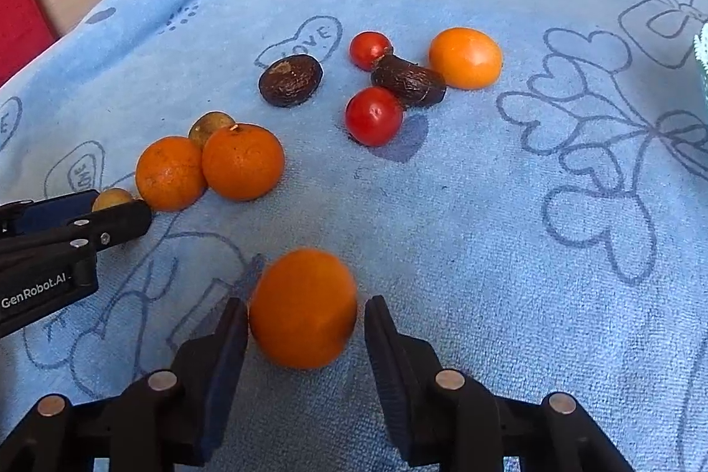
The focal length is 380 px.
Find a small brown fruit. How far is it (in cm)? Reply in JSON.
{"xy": [290, 81], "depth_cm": 20.9}
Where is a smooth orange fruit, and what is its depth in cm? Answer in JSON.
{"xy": [304, 300], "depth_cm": 10.5}
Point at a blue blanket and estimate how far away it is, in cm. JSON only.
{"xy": [553, 224], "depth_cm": 13.8}
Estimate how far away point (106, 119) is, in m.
0.27
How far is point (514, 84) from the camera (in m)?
0.19
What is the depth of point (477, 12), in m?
0.25
